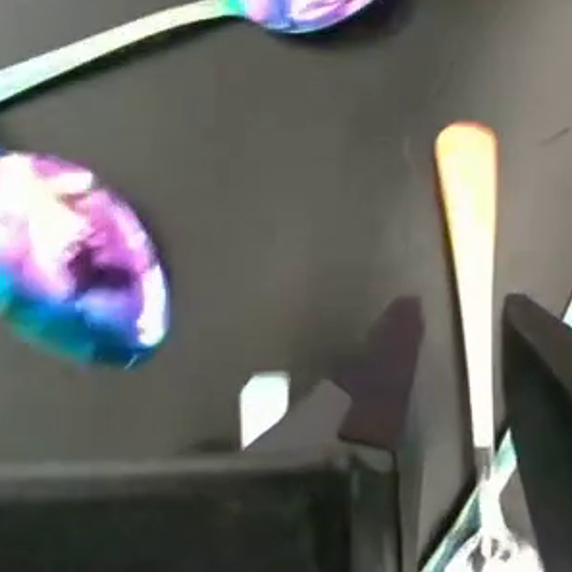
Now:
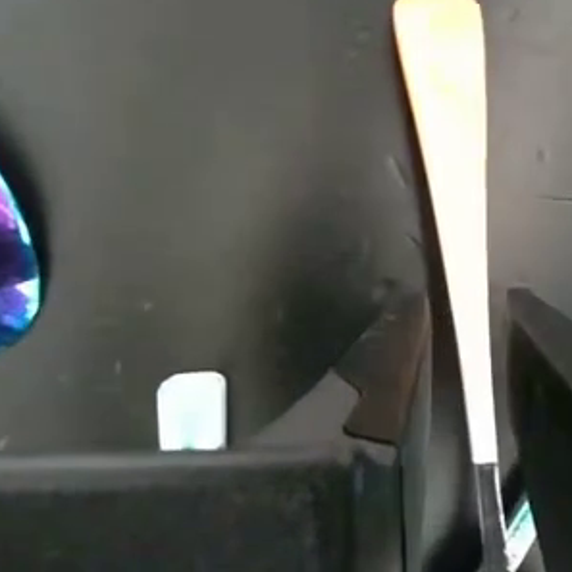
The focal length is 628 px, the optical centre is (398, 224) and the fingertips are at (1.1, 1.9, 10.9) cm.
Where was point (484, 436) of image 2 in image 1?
[476, 420]
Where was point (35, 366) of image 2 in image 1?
[160, 370]
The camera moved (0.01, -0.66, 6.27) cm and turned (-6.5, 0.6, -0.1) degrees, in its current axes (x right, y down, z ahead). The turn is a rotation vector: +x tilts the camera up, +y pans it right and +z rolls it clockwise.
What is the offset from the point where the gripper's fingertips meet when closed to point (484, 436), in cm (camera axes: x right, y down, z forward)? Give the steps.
Match in image 1: (476, 420)
Lens distortion: small
Corrected for the turn = (476, 420) rotated by (6.5, -0.6, 0.1) degrees = (467, 344)
Shift in y = 344 − 436 = -92 px
Pixels from centre = 344 − 224 = 120 px
Depth = (focal length × move down − pixels from centre × move ahead) / shift = (628 × (-0.66) − 120 × 6.27) / (-92) = (-414.48 − 752.4) / (-92) = -1166.88 / (-92) = 12.7 cm
Right of the camera = (x − centre x) × depth / focal length = (484 − 398) × 12.7 / 628 = 1.7 cm
Down from the camera = (y − centre y) × depth / focal length = (436 − 224) × 12.7 / 628 = 4.3 cm
Offset = (right, down, depth) − fingertips = (1.7, 4.3, 12.7) − (1.1, 1.9, 10.9) = (0.6, 2.4, 1.8) cm
If I closed now, would that point be between the fingertips? no
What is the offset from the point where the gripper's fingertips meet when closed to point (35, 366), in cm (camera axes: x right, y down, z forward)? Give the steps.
Match in image 1: (160, 370)
Lens distortion: small
Corrected for the turn = (160, 370) rotated by (6.5, -0.6, 0.1) degrees = (157, 297)
Shift in x = 157 − 35 = 122 px
Pixels from centre = 157 − 398 = -241 px
Depth = (focal length × move right − pixels from centre × move ahead) / shift = (628 × 0.01 − (-241) × 6.27) / 122 = (6.28 − (-1511.07)) / 122 = 1517.35 / 122 = 12.4 cm
Right of the camera = (x − centre x) × depth / focal length = (35 − 398) × 12.4 / 628 = -7.2 cm
Down from the camera = (y − centre y) × depth / focal length = (366 − 224) × 12.4 / 628 = 2.8 cm
Offset = (right, down, depth) − fingertips = (-7.2, 2.8, 12.4) − (1.1, 1.9, 10.9) = (-8.3, 0.9, 1.5) cm
If I closed now, would that point be between the fingertips? no
